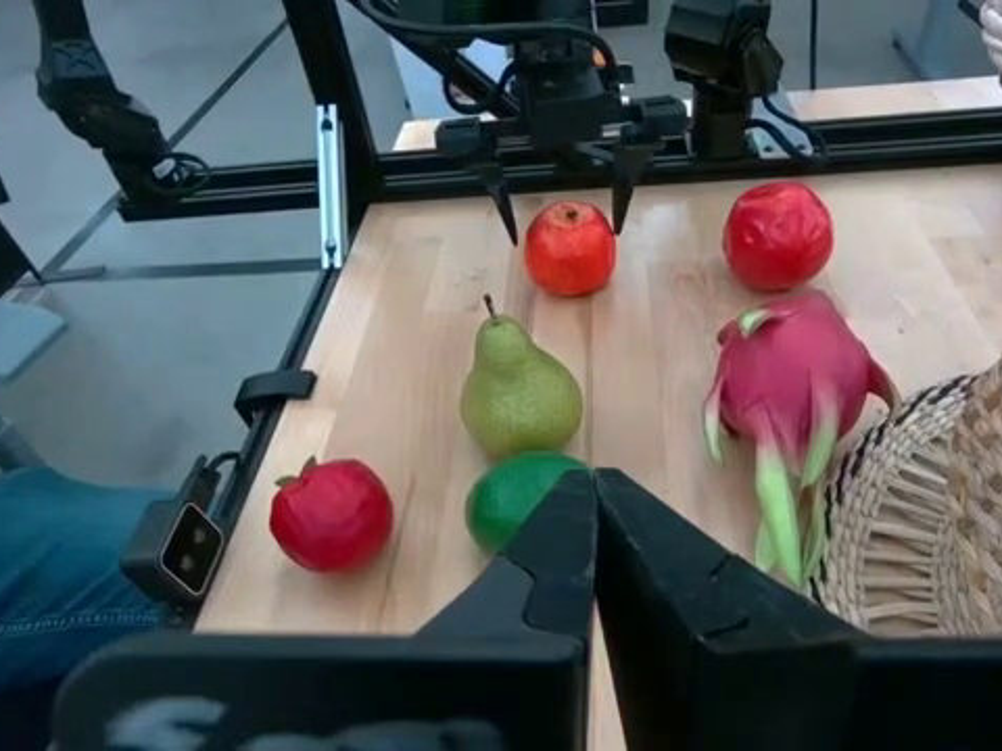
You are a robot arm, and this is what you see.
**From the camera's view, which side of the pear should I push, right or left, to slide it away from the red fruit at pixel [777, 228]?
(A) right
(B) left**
(A) right

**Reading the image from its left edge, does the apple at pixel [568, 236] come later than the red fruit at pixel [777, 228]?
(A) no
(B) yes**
(A) no

